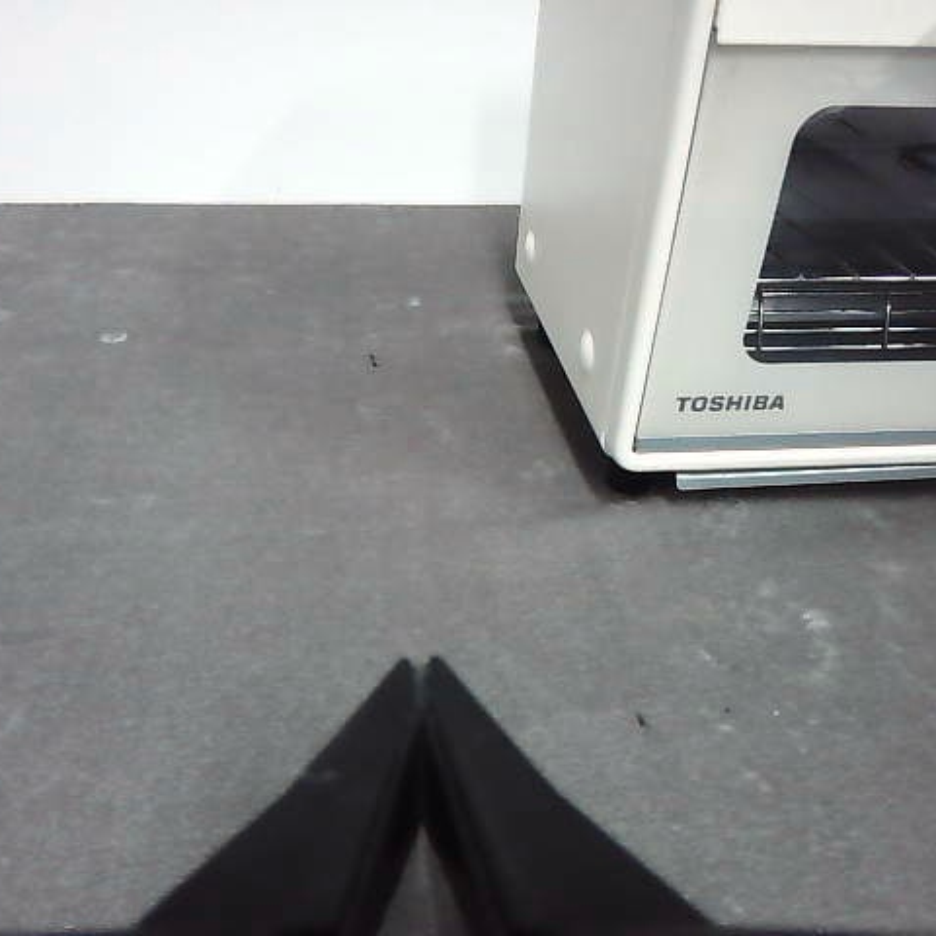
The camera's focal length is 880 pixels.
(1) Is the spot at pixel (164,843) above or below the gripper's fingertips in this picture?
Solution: Below.
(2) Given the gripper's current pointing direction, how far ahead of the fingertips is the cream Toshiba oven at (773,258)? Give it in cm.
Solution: 19.9 cm.
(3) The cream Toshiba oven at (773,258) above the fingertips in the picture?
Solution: Yes.
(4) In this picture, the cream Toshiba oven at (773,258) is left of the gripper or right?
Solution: Right.
